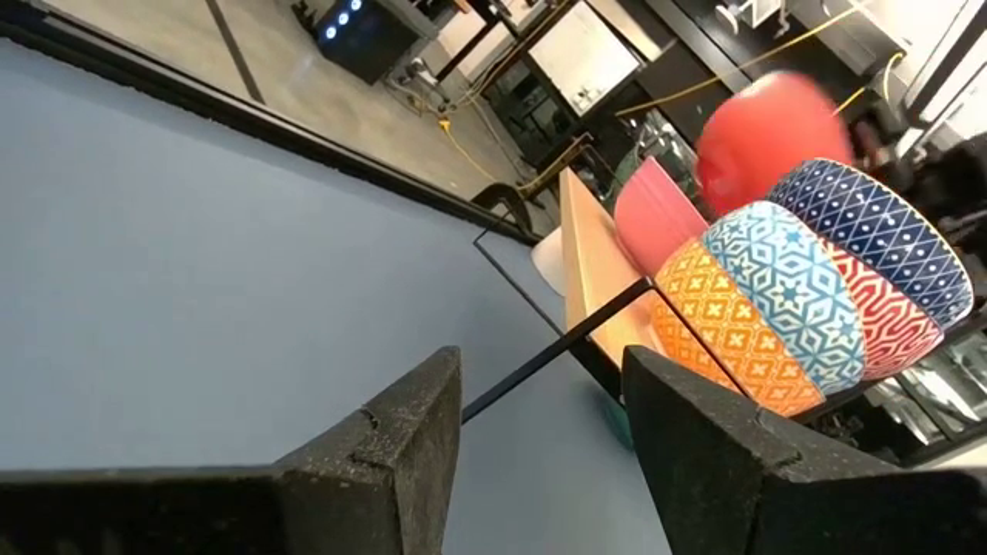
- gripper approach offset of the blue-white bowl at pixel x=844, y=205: 5.3 inches
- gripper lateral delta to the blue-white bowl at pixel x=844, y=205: 6.0 inches right
